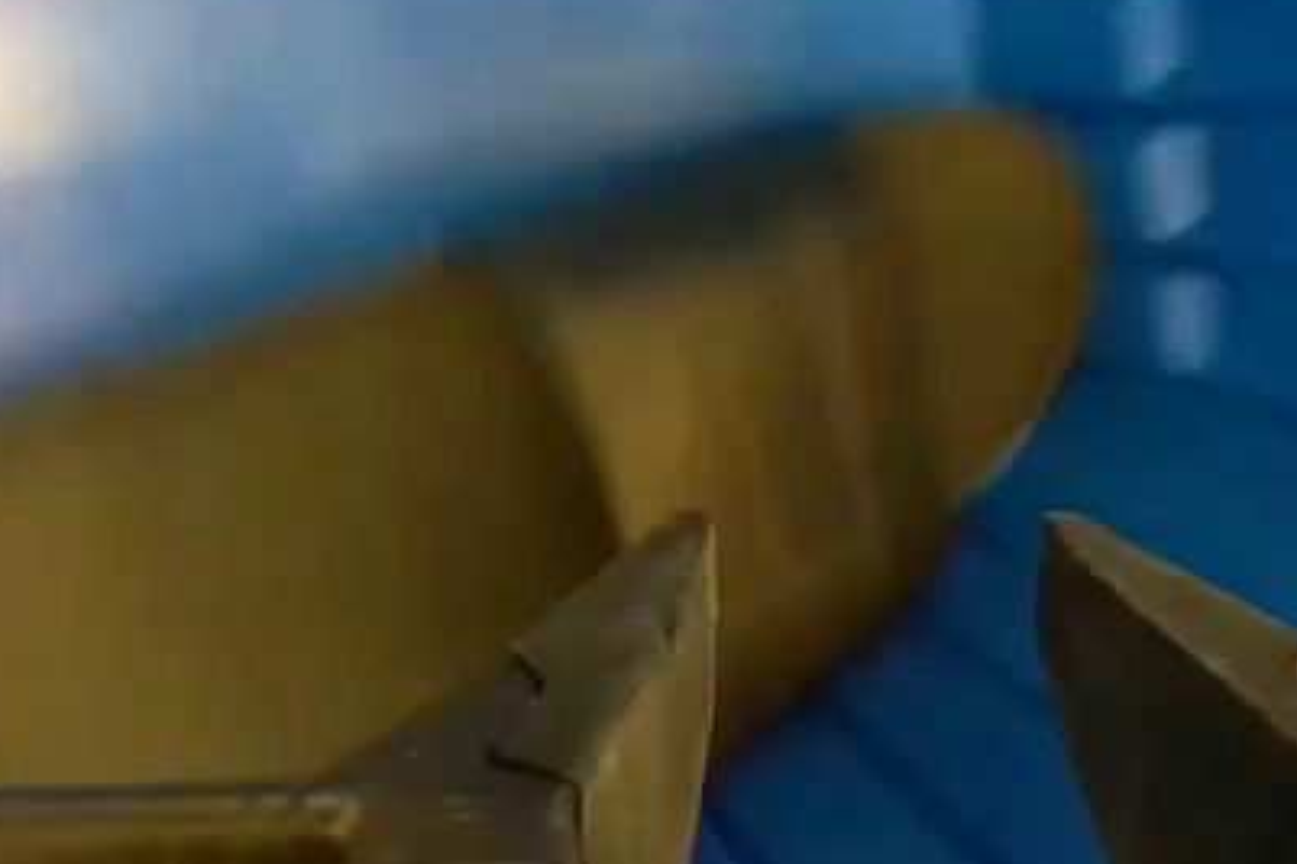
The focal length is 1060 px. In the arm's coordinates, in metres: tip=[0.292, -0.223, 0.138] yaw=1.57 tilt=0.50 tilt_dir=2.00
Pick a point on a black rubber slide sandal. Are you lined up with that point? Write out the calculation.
Black rubber slide sandal: pixel (354, 496)
Going straight down, the gripper lands at: (650, 414)
Error right in the picture ≈ -0.048 m
Error up in the picture ≈ -0.013 m
Picture right, in the arm's axes = (cos(yaw), sin(yaw)) = (cos(1.57), sin(1.57)) = (0.001, 1.000)
Picture up, in the arm's axes = (-sin(yaw), cos(yaw)) = (-1.000, 0.001)
Move = error right · picture right + error up · picture up = -0.048 · (0.001, 1.000) + (-0.013) · (-1.000, 0.001) = (0.013, -0.048) m
New position = tip + move = (0.292, -0.223) + (0.013, -0.048) = (0.305, -0.271) m
Distance to move = √(0.013² + (-0.048)²) = 0.050 m
Lined up (within 0.02 m)? 0.050 ≥ 0.02, so no
